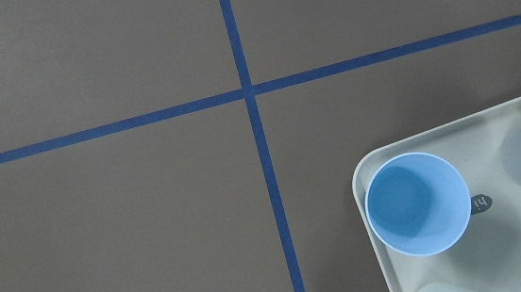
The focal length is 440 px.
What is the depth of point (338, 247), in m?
0.405
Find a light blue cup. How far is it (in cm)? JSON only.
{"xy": [418, 195], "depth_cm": 40.2}
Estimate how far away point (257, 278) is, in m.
0.405
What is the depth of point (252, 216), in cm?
41.0
